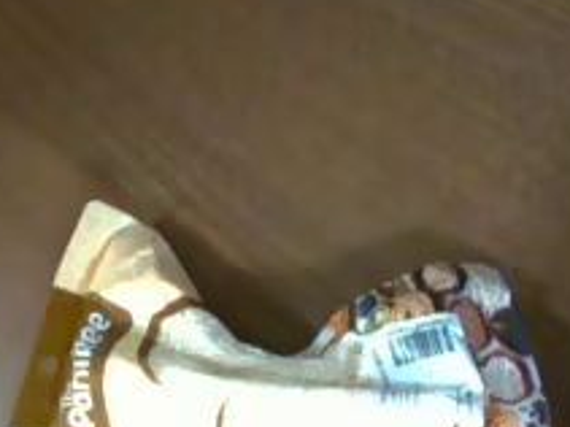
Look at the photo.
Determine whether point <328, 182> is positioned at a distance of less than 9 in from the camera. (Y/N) N
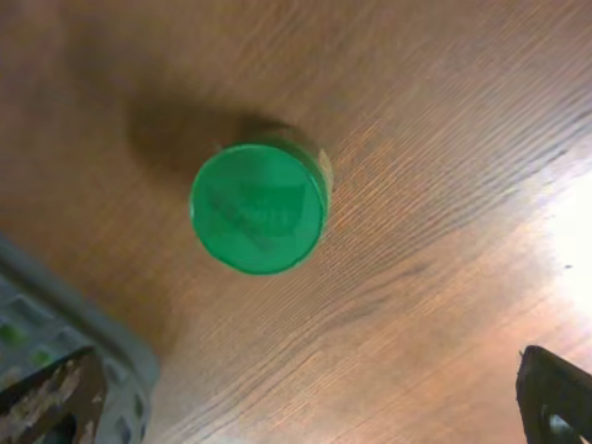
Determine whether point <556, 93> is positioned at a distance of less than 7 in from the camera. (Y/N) N
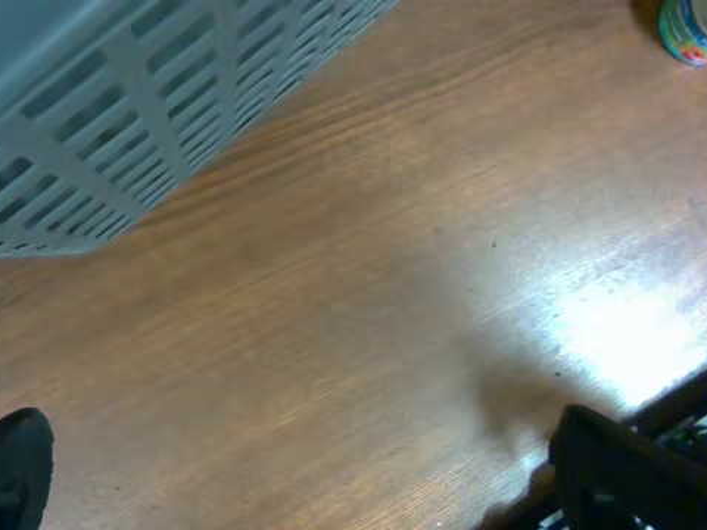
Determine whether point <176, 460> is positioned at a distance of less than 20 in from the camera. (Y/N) Y
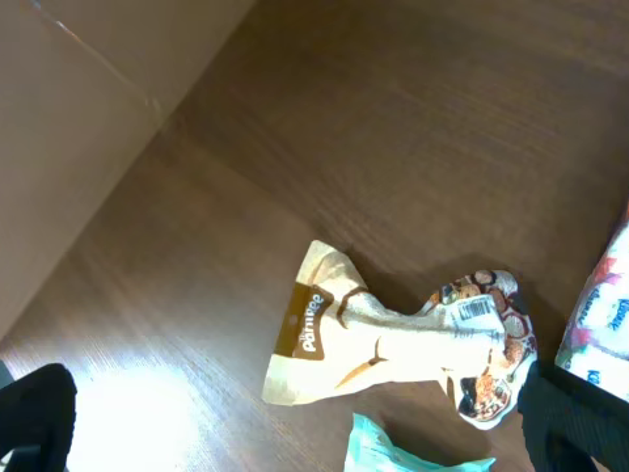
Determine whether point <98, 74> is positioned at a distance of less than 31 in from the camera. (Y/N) Y
